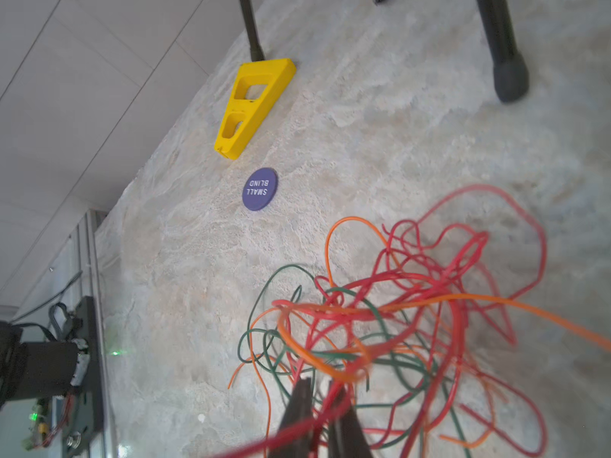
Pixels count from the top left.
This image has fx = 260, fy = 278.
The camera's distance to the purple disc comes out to 290 millimetres.
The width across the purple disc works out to 50 millimetres.
